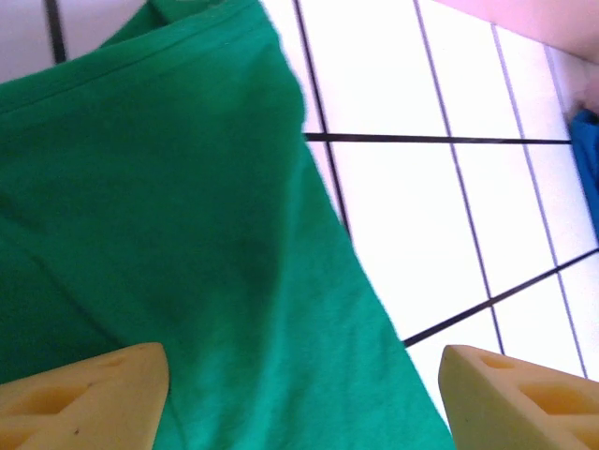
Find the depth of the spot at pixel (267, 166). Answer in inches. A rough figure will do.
approximately 5in

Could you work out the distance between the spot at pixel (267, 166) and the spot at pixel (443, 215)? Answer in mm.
approximately 117mm

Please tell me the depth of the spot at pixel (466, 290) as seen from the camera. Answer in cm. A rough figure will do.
approximately 21cm

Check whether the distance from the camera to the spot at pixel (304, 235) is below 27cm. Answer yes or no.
yes

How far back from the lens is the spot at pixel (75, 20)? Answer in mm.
approximately 115mm

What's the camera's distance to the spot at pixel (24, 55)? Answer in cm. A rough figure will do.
approximately 11cm

